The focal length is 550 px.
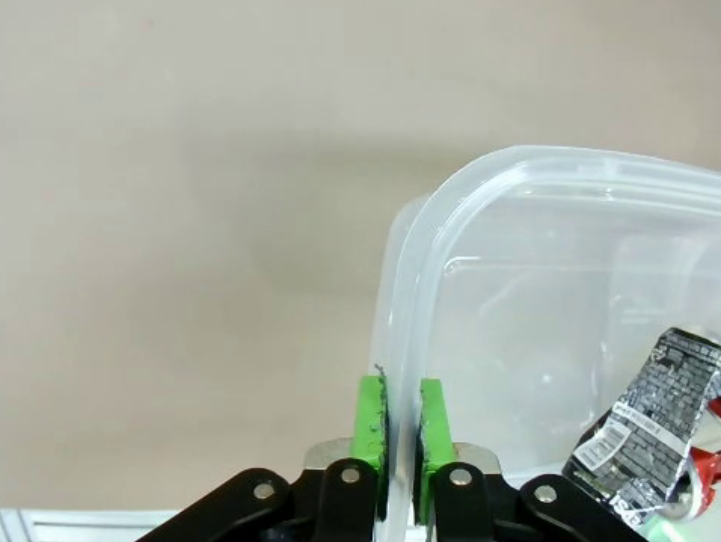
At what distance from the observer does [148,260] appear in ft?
1.081

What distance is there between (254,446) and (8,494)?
0.210m

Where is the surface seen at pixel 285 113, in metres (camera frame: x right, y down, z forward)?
(-0.046, -0.097, 0.327)

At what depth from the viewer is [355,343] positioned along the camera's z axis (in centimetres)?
36.5

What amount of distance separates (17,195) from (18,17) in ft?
0.389

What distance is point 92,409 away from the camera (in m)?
0.341

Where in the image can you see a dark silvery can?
[647,417]

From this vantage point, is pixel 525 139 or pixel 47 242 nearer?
pixel 47 242

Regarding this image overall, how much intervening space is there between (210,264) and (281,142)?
0.290ft

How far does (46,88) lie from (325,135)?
18.5 centimetres

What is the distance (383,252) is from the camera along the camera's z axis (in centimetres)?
35.6

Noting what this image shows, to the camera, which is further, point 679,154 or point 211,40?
point 679,154

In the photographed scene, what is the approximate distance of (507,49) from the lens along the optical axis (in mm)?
343

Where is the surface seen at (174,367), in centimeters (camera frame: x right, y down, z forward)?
(-12.4, 6.4, 34.6)

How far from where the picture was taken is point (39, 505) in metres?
0.347

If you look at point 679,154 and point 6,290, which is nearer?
point 6,290

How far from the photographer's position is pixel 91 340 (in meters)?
0.332

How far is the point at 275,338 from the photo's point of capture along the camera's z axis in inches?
13.96
